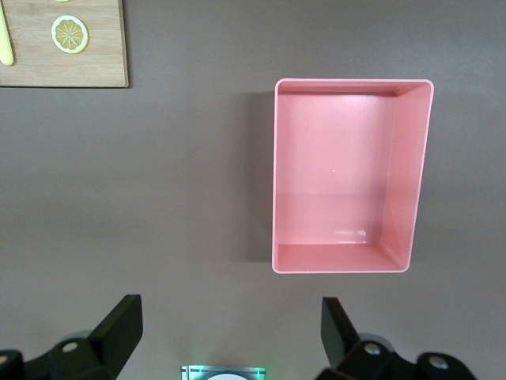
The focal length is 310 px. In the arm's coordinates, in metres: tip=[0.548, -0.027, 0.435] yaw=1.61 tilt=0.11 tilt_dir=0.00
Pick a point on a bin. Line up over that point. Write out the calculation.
Bin: at (352, 82)
Going straight down, the gripper lands at: (247, 172)
Error right in the picture ≈ 0.166 m
Error up in the picture ≈ 0.154 m
Picture right, in the arm's axes = (cos(yaw), sin(yaw)) = (cos(1.61), sin(1.61)) = (-0.039, 0.999)
Picture up, in the arm's axes = (-sin(yaw), cos(yaw)) = (-0.999, -0.039)
Move = error right * picture right + error up * picture up = 0.166 * (-0.039, 0.999) + 0.154 * (-0.999, -0.039) = (-0.160, 0.160) m
New position = tip + move = (0.548, -0.027) + (-0.160, 0.160) = (0.388, 0.133) m
Distance to move = sqrt((-0.160)^2 + 0.160^2) = 0.226 m
Lined up already (within 0.02 m)? 0.226 >= 0.02, so no
